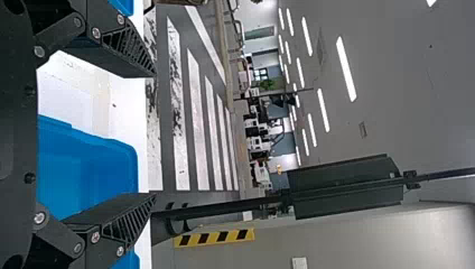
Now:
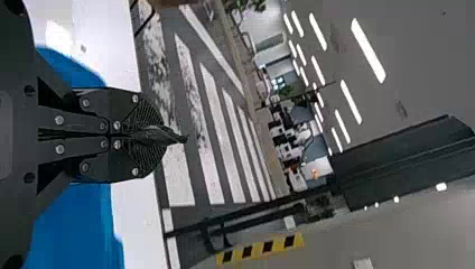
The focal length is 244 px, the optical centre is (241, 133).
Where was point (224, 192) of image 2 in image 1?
[191, 179]
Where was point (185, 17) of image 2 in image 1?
out of view
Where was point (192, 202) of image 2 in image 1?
[160, 187]
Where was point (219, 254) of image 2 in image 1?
[177, 238]
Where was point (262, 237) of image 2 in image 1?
[219, 226]
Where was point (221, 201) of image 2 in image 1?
[186, 187]
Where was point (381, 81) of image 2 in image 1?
[352, 99]
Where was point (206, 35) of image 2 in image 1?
[198, 19]
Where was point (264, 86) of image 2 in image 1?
[246, 77]
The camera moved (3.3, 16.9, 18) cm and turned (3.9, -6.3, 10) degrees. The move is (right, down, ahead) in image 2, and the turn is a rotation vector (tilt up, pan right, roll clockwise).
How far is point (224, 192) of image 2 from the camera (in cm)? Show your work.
Match in image 1: (191, 179)
Lens distortion: small
Corrected for the turn = (191, 179) rotated by (-3.9, 6.3, -10) degrees = (228, 201)
Shift in y = 201 - 192 = 9 px, too small to triangulate
Depth: about 296.4 cm
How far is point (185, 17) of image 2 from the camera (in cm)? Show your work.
Match in image 1: out of view, so can't triangulate
Depth: about 401.8 cm
